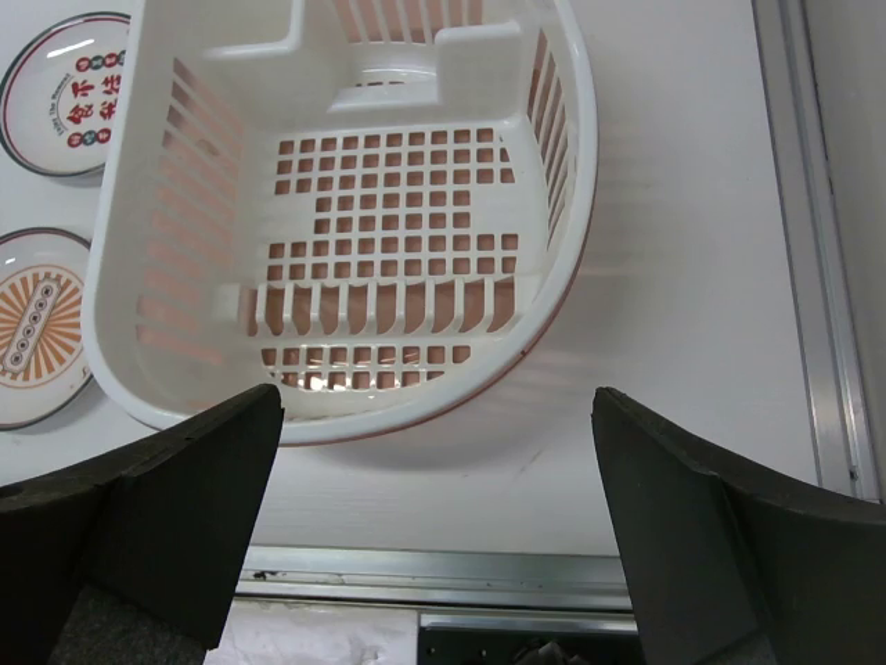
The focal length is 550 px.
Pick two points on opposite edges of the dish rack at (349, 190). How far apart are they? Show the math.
Actual size ≈ 31.7 cm
Opposite edges: (98, 222), (589, 222)
Size in the image = 589 - 98 = 491 px
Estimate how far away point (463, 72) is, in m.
0.461
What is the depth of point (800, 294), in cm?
46.5
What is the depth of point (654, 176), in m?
0.495
